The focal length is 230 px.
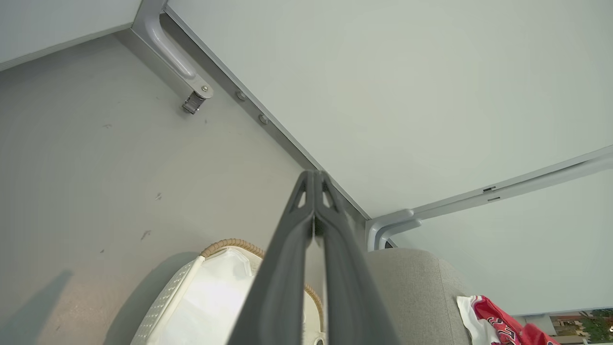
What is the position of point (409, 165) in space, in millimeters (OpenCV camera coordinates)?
(322, -56, 738)

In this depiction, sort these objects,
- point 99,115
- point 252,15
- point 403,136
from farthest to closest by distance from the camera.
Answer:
point 403,136
point 252,15
point 99,115

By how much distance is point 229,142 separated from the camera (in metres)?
0.68

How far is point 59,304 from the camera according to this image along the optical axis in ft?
1.04

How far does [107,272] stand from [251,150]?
18.16 inches

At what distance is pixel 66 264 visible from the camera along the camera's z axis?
340 mm

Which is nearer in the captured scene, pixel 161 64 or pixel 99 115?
pixel 99 115

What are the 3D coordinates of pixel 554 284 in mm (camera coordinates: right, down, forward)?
(1080, 443, 954)

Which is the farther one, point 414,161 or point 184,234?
point 414,161

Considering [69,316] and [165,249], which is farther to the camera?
[165,249]

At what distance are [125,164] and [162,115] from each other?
6.22 inches

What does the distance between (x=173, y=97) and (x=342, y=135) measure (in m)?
0.48

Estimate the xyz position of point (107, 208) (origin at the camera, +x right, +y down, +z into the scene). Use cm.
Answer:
(-36.1, 4.5, 40.6)

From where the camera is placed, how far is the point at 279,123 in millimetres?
742

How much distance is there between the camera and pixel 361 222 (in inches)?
39.23

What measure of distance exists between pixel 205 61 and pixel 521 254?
1.35 meters

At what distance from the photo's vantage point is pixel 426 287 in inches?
21.39

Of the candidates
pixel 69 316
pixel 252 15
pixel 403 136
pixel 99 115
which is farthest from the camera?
pixel 403 136

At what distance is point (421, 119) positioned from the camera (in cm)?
62.9

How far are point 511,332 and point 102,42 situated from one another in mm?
1085

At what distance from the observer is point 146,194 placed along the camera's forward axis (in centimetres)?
46.4

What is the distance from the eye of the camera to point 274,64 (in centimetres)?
62.3

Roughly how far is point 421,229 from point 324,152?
1.651 feet
